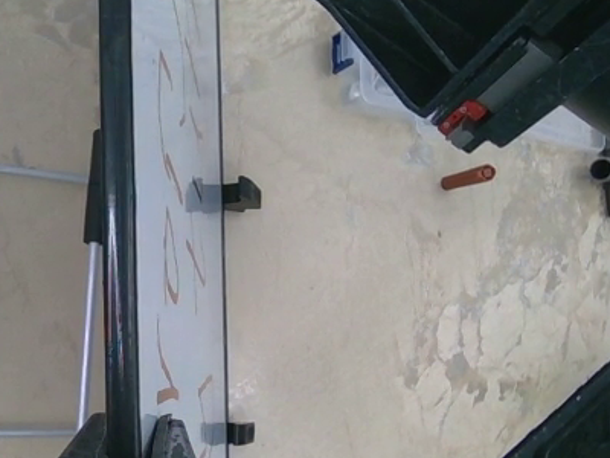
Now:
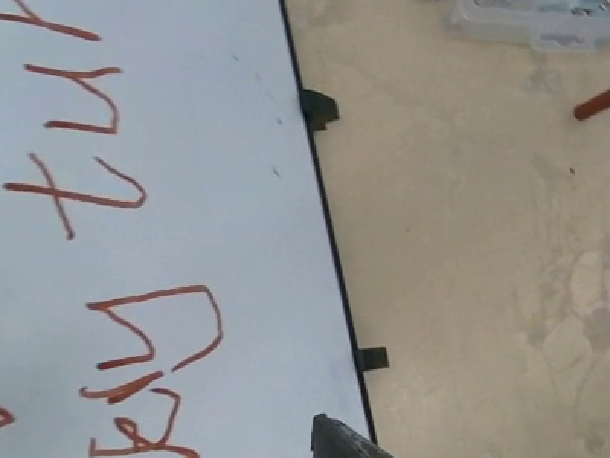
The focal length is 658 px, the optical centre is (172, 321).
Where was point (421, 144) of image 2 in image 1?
[323, 208]
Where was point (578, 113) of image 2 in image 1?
[444, 184]
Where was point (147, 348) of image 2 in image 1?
hidden
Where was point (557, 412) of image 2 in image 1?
[425, 444]
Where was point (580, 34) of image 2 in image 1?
hidden
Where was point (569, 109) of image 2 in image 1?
[437, 179]
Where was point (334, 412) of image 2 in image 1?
out of view
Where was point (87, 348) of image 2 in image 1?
hidden
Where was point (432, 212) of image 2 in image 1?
[331, 272]
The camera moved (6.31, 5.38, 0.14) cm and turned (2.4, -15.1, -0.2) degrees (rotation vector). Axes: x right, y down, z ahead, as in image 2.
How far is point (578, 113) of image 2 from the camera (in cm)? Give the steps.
Same point in image 1: (444, 184)
Lens distortion: too large to triangulate
Depth by eye ≈ 43.3 cm
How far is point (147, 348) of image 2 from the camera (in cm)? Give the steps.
Same point in image 1: hidden, so can't triangulate
Depth by eye ≈ 28.5 cm
